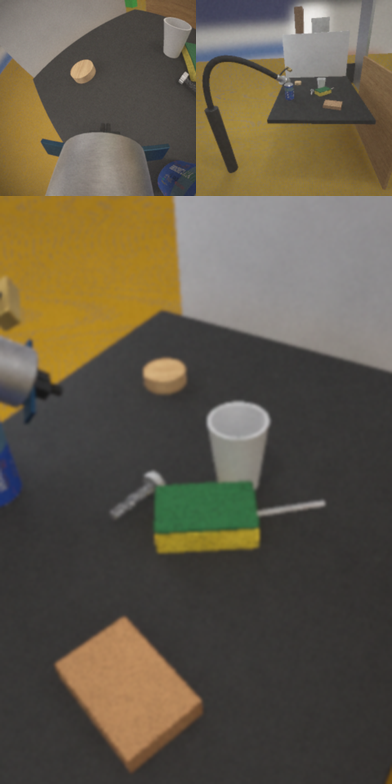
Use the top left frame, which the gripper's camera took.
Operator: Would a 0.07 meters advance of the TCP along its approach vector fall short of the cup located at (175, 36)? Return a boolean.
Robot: true
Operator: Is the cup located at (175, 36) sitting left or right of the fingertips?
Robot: It's right for the cup located at (175, 36).
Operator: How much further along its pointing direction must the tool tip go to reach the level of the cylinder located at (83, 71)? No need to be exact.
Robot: Roughly 14 centimeters ahead of the tips.
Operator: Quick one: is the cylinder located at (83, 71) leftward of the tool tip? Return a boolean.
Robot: true
